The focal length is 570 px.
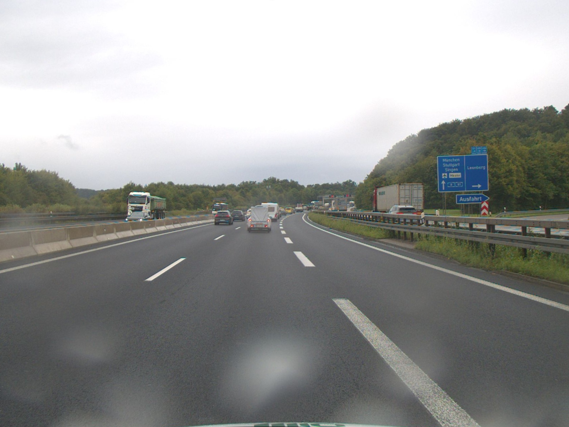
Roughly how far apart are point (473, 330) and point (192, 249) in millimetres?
16322

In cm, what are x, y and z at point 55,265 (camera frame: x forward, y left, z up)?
(1588, 640, -139)

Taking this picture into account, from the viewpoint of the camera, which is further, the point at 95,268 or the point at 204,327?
the point at 95,268

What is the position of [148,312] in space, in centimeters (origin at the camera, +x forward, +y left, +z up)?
(869, 207, -144)

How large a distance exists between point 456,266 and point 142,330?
11.6 metres

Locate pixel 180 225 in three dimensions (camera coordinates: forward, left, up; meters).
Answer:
(48.53, 8.85, -0.99)

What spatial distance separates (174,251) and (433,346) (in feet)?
52.0

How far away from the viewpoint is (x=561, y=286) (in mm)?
12392

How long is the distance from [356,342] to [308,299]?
3250 mm

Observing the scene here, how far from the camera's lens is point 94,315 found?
331 inches

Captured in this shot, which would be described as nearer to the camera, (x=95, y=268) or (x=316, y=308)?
(x=316, y=308)

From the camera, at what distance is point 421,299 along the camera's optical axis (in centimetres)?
1043

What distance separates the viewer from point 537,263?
1390 centimetres

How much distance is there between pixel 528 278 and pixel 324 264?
5.61 meters

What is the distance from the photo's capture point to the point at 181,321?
8.07 m

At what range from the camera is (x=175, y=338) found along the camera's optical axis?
7037 mm

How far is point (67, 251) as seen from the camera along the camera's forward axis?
2092 cm

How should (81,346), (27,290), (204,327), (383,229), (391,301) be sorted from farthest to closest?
1. (383,229)
2. (27,290)
3. (391,301)
4. (204,327)
5. (81,346)

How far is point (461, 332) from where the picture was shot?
742 cm

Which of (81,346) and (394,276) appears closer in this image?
(81,346)

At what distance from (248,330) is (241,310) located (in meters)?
1.60

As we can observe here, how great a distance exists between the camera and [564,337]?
7250 mm

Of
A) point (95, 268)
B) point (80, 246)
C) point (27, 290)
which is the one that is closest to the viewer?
point (27, 290)
